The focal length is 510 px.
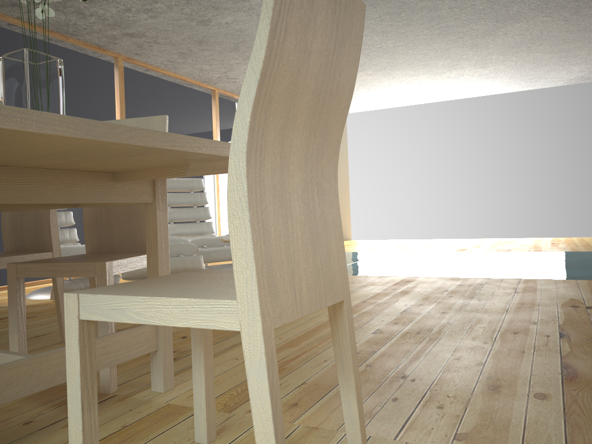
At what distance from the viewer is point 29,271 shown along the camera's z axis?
1.78 meters

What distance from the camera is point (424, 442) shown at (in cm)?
126

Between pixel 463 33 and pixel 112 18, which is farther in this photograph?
pixel 463 33

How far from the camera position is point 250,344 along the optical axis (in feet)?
2.69

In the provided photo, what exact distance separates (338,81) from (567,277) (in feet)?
11.7

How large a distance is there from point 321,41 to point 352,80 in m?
0.17

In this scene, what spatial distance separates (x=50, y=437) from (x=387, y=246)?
681 centimetres

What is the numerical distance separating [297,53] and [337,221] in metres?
0.38

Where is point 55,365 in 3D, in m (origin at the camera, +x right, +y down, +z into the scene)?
(-0.64, 0.42, 1.37)

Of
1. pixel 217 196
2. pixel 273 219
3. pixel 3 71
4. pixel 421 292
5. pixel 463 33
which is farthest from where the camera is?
pixel 217 196

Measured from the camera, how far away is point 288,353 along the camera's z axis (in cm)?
210

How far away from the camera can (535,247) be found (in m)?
6.61

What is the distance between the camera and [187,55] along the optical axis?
235 inches

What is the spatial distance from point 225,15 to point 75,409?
441 centimetres

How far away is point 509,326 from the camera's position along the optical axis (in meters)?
2.41

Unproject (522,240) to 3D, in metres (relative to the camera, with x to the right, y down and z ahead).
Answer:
(3.51, 0.53, 7.93)

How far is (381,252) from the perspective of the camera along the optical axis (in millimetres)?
6754

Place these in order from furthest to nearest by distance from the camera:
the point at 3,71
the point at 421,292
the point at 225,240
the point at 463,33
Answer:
the point at 463,33, the point at 225,240, the point at 421,292, the point at 3,71

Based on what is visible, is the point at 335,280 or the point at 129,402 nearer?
the point at 335,280

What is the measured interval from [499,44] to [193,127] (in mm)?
4008

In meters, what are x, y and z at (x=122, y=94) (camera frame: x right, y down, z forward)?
(-1.97, -1.27, 5.82)

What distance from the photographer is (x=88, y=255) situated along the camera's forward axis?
208 centimetres
